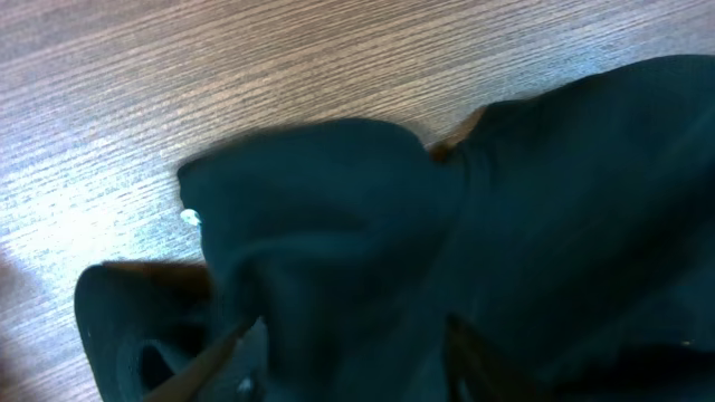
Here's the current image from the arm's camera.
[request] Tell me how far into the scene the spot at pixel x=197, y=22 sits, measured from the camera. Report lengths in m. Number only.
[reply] 0.174
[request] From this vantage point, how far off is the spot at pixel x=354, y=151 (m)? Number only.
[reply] 0.180
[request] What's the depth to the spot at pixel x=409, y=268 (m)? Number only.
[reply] 0.189
